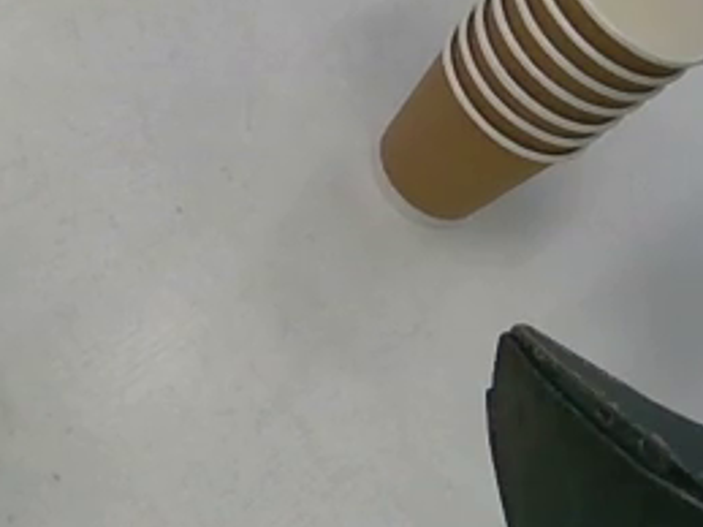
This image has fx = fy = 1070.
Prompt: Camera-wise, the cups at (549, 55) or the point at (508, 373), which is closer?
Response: the point at (508, 373)

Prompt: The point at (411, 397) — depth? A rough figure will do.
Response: around 52 centimetres

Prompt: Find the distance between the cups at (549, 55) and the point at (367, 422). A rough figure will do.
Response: around 18 centimetres

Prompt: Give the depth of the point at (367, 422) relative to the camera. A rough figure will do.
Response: around 50 centimetres

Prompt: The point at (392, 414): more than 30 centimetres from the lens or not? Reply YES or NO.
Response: YES

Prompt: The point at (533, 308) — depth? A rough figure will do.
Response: around 59 centimetres

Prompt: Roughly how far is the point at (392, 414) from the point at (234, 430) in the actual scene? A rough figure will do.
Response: around 8 centimetres

